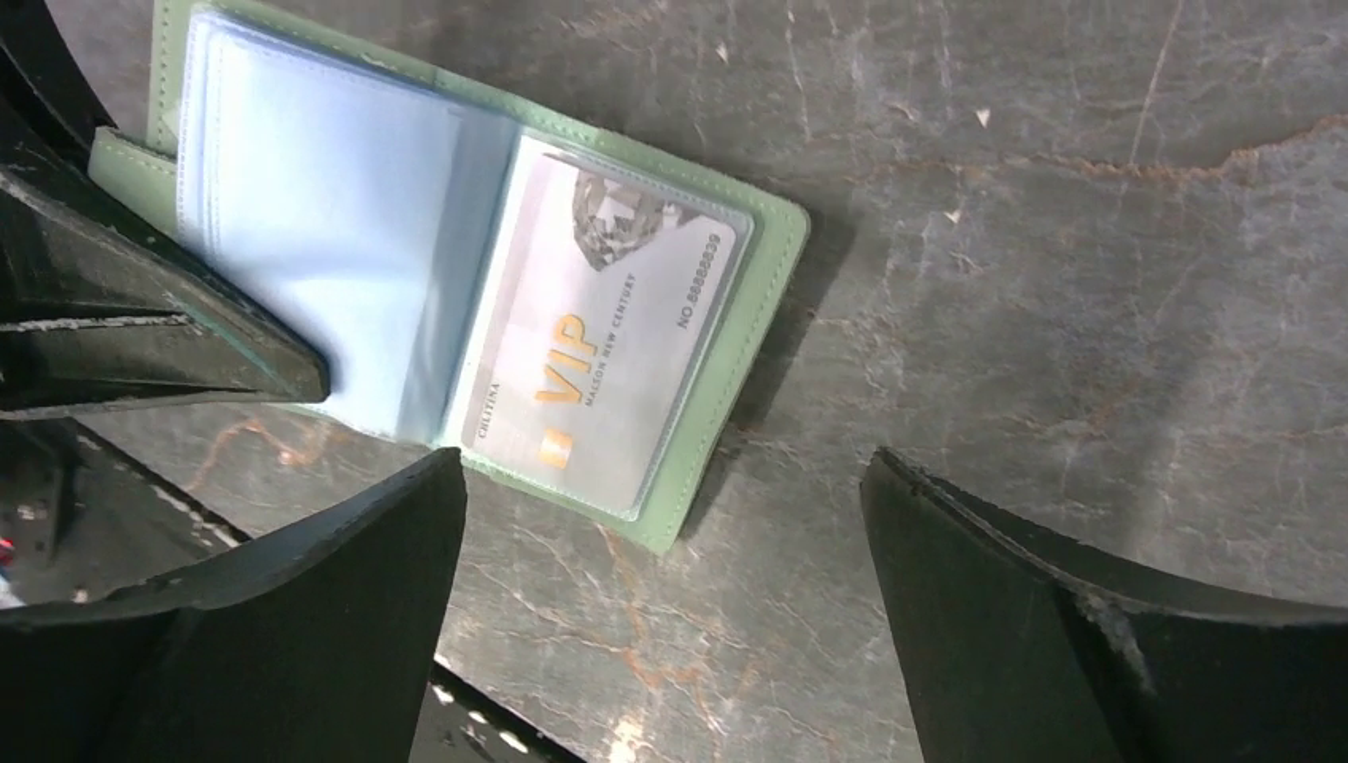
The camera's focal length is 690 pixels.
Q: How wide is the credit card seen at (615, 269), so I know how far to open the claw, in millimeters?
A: Looks like 57 millimeters.
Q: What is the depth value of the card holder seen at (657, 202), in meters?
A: 0.166 meters, roughly.
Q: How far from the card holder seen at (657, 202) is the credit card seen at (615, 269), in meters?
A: Somewhere around 0.019 meters.
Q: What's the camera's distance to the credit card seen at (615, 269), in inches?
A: Somewhere near 6.8 inches.
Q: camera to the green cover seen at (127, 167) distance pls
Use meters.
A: Roughly 0.164 meters from the viewpoint.
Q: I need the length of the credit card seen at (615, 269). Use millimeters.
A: Around 88 millimeters long.
